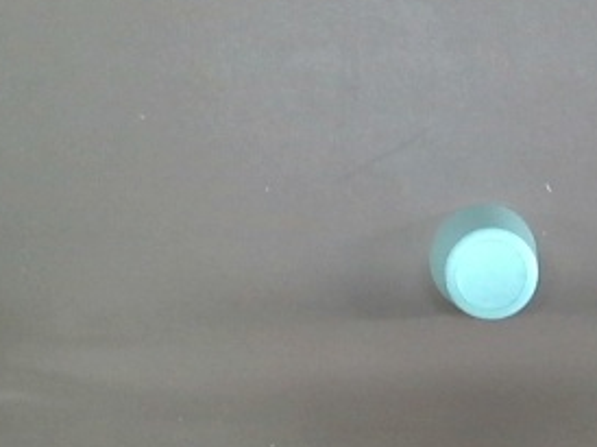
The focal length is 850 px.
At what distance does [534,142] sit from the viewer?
568 mm

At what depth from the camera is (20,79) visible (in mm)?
618

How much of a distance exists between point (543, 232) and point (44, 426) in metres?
0.382

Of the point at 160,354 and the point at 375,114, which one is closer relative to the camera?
the point at 375,114

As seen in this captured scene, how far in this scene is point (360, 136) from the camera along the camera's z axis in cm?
58.6

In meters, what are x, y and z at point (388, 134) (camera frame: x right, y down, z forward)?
(0.064, -0.062, 0.583)

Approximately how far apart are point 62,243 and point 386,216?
0.753ft

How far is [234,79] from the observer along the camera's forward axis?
59.6cm

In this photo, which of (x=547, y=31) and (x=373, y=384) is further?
(x=373, y=384)

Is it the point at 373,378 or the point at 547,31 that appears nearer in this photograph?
the point at 547,31

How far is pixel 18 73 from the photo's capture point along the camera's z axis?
61.8 centimetres

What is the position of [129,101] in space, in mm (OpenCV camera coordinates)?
(-115, -85, 608)

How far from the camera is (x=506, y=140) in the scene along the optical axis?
571 mm

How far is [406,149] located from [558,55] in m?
0.123

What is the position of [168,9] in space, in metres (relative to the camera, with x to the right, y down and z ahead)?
(-0.087, -0.147, 0.598)

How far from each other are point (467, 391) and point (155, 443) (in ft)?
0.743

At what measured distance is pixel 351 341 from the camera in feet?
1.965

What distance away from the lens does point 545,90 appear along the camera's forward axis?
563mm

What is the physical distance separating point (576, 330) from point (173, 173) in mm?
303

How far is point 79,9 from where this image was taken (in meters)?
0.608

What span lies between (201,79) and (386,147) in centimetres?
13.6
